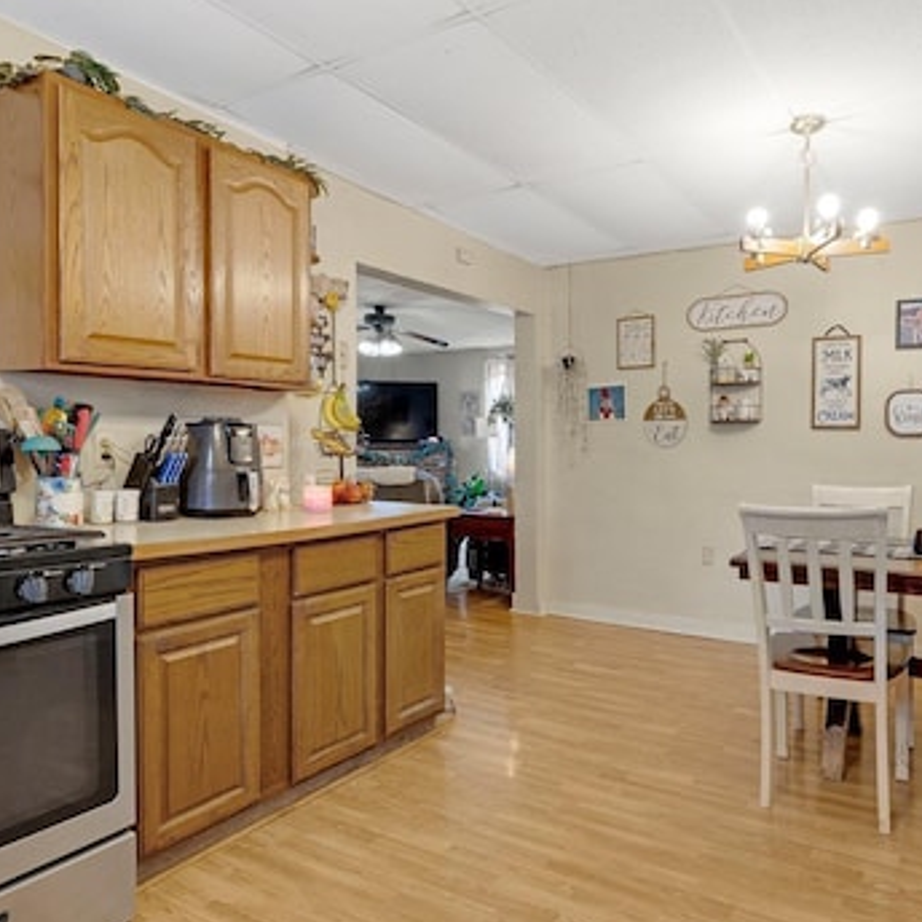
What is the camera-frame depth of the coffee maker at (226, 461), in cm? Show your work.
Opposite edges: (221, 417), (221, 517)
Physical size across the line of sight ≈ 33.8 cm
Apparent size = 517 - 417 = 100 px
Focal length ≈ 780 px
Distance = focal length · physical size / apparent size = 780 · 33.8 / 100 = 263.6 cm
